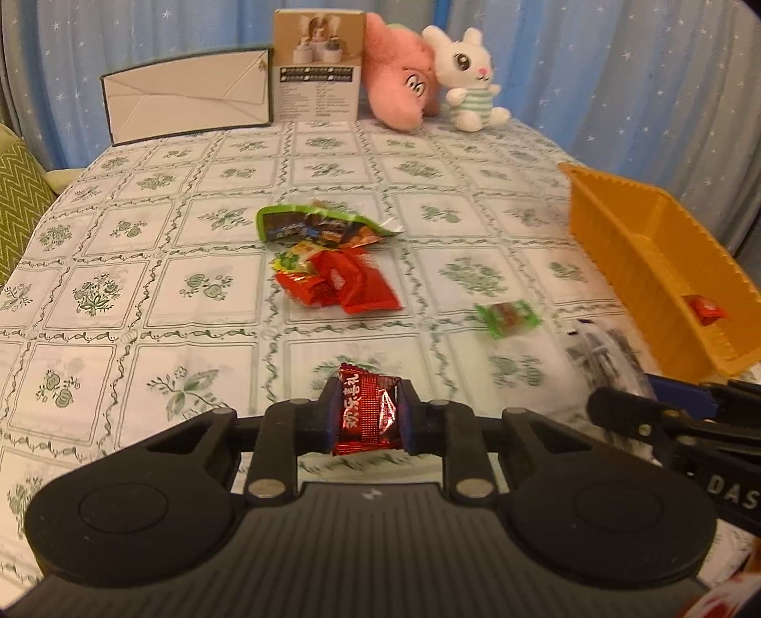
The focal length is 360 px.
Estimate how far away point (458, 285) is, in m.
0.26
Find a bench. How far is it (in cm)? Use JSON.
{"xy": [141, 294], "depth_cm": 22.5}
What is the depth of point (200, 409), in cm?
17.3
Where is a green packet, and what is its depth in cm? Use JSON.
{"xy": [323, 226], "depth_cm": 26.2}
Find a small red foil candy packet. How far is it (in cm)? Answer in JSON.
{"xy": [365, 414], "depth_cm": 12.8}
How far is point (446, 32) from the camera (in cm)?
57.1
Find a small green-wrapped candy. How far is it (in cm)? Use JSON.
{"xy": [508, 318], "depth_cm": 22.4}
